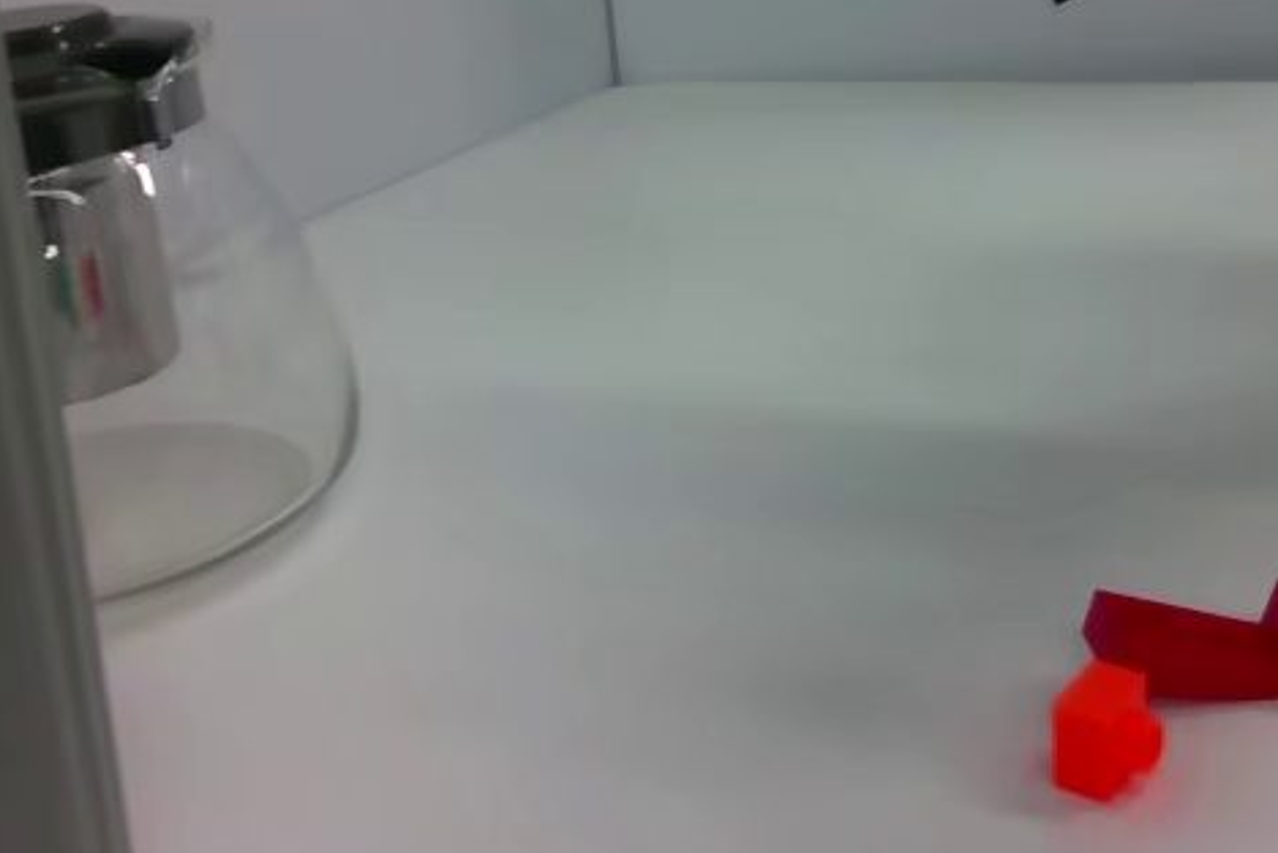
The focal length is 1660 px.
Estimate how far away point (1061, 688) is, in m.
0.30
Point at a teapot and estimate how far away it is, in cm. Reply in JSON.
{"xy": [167, 393], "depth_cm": 36.4}
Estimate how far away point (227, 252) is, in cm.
37.1
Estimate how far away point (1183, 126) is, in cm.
66.5
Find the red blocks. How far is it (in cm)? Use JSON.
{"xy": [1107, 726], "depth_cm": 26.3}
